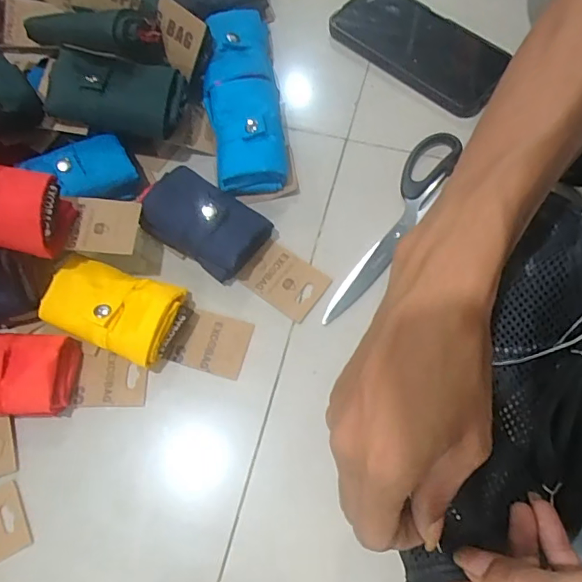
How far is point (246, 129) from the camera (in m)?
0.396
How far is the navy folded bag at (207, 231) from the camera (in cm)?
38.6
